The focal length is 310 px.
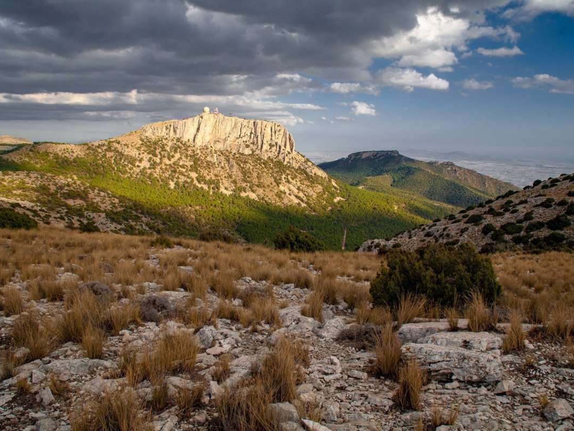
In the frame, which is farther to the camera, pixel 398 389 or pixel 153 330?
pixel 153 330

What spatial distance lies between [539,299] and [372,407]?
5.94 m

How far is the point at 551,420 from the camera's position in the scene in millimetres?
2659

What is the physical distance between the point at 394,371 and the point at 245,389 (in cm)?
178

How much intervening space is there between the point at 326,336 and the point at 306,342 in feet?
1.64

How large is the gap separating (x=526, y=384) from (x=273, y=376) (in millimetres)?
2637

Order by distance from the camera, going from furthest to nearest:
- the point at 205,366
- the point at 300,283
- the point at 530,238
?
the point at 530,238
the point at 300,283
the point at 205,366

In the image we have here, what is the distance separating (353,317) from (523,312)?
114 inches

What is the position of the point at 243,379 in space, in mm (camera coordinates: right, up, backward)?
(-461, -1749, -3359)

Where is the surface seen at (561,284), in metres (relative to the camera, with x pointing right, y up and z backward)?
(8.88, -2.24, -10.21)

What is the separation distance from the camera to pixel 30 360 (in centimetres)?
387

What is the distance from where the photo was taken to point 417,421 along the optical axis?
9.00 ft

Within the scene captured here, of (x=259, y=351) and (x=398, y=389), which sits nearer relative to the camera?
(x=398, y=389)

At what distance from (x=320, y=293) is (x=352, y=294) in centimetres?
97

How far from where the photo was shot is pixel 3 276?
713cm

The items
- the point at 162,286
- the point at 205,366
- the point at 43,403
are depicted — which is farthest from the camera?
the point at 162,286

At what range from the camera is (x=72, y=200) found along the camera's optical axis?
58.4m

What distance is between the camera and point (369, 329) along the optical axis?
501 cm

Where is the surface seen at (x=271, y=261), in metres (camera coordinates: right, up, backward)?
(-0.60, -1.84, -12.53)

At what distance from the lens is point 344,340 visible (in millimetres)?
4965

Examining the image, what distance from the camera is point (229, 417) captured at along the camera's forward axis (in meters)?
2.75

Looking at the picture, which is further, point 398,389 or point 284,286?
point 284,286

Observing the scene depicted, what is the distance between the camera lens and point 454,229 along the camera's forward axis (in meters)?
30.3
